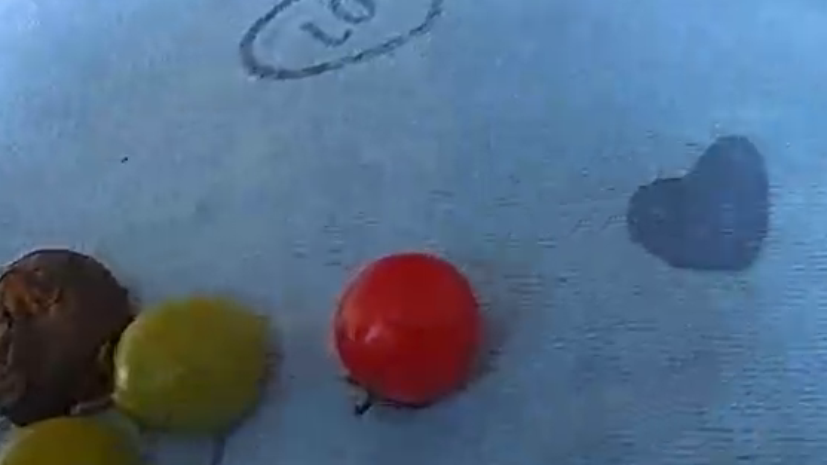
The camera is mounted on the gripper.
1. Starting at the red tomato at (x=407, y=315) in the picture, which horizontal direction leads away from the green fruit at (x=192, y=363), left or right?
right
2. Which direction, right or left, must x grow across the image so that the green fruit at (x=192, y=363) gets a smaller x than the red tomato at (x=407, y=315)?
right
